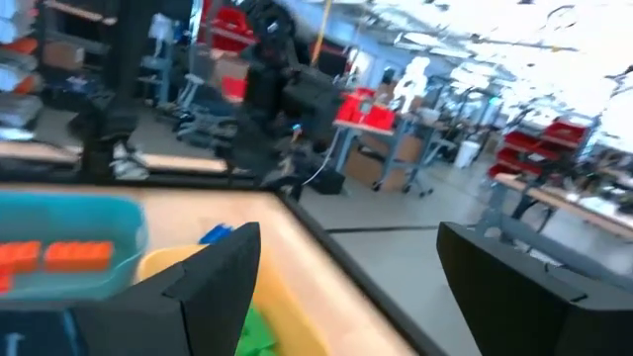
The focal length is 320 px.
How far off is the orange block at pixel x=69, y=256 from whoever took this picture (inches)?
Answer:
~14.5 inches
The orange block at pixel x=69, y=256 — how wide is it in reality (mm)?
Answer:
~34 millimetres
